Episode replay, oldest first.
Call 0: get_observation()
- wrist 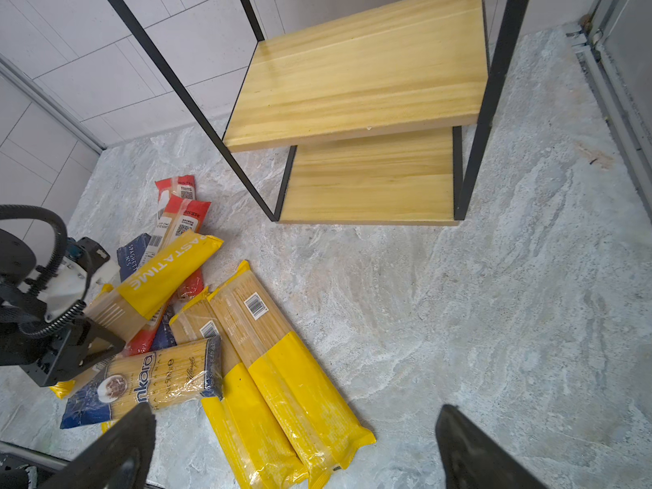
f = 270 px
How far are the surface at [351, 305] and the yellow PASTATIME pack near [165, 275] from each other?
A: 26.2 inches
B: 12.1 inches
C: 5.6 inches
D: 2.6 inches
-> B
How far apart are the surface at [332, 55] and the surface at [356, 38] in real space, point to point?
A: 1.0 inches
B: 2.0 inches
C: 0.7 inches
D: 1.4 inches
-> D
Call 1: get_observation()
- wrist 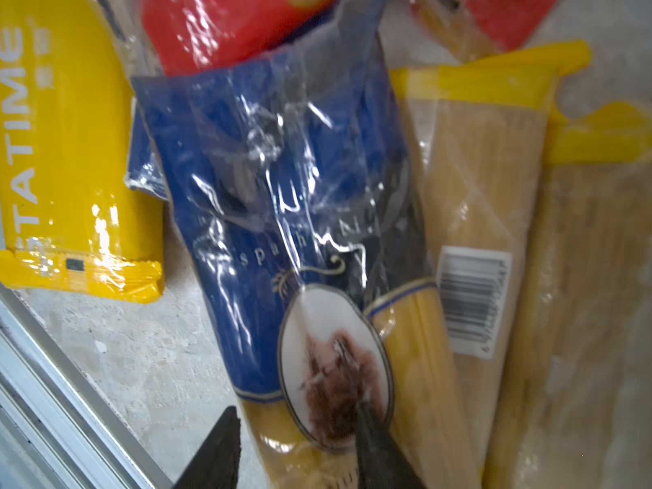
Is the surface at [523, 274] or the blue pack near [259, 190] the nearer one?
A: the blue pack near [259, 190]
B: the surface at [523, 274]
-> A
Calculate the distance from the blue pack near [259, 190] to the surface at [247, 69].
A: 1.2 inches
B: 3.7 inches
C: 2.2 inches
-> A
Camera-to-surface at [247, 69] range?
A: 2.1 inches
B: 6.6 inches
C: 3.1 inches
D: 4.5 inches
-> C
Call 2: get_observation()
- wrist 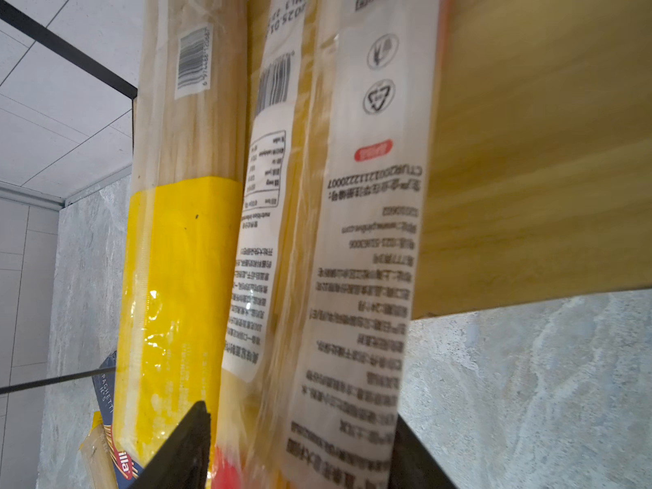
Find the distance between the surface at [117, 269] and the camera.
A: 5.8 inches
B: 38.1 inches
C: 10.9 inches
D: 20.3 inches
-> D
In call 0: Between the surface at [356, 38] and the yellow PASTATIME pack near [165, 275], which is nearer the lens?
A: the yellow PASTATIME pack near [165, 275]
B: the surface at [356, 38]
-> B
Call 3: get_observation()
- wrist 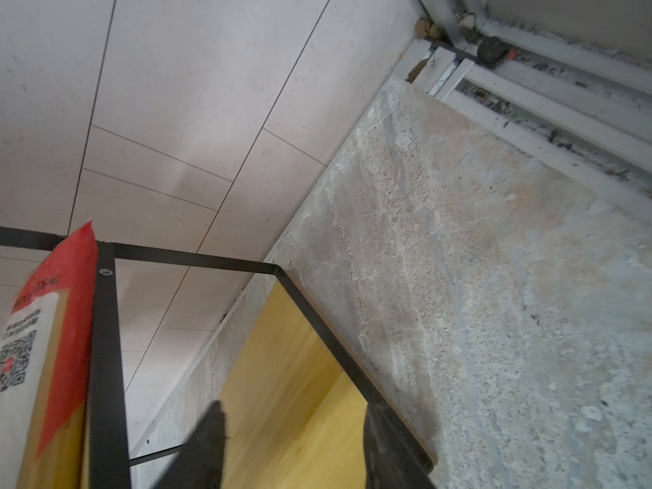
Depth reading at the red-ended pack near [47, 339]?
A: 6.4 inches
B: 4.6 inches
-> B
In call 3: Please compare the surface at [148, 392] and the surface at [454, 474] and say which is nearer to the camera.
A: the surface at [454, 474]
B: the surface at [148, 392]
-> A
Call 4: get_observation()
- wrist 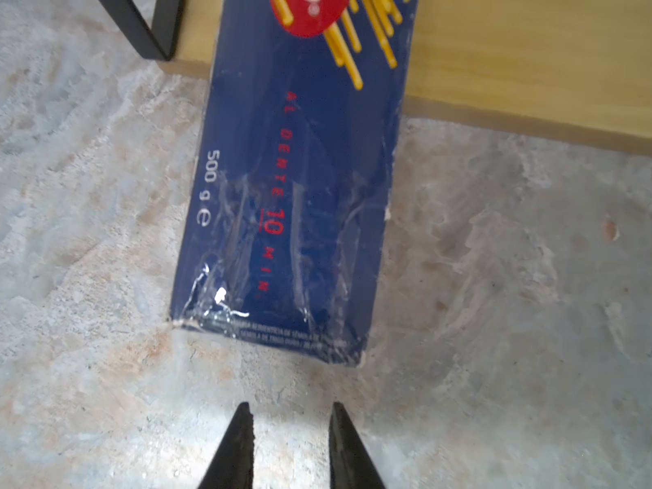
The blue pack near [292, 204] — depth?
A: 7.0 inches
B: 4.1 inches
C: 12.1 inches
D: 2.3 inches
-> B
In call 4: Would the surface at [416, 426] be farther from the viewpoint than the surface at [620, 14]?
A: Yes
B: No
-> B
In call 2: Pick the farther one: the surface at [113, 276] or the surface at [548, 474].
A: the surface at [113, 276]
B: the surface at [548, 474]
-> A
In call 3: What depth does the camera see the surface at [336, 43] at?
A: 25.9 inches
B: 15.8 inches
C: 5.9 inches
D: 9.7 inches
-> D
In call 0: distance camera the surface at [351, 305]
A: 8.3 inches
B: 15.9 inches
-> B
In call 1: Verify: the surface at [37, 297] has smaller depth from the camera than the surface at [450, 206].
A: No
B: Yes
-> A
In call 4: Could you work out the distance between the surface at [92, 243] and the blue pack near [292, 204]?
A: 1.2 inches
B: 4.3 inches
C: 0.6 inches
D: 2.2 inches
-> B
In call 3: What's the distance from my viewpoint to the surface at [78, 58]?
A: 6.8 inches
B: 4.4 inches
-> A
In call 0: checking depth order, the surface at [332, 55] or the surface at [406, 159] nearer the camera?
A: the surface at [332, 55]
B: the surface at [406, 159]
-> A
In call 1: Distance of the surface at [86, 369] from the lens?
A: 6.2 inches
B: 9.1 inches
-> A
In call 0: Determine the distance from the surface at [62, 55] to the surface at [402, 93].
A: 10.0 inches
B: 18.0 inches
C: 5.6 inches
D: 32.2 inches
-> D
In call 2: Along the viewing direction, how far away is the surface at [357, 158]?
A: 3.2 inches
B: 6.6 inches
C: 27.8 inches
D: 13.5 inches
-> A
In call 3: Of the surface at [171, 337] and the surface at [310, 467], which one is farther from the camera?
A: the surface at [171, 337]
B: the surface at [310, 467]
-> A
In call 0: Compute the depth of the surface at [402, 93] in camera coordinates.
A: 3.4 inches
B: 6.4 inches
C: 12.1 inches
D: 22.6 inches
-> C
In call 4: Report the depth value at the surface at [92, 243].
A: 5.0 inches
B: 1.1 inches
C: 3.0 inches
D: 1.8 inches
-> A
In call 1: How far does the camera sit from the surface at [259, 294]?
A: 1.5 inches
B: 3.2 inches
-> B
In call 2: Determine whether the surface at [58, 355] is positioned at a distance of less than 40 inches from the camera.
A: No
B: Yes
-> B
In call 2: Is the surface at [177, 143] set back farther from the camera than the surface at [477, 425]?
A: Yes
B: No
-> B
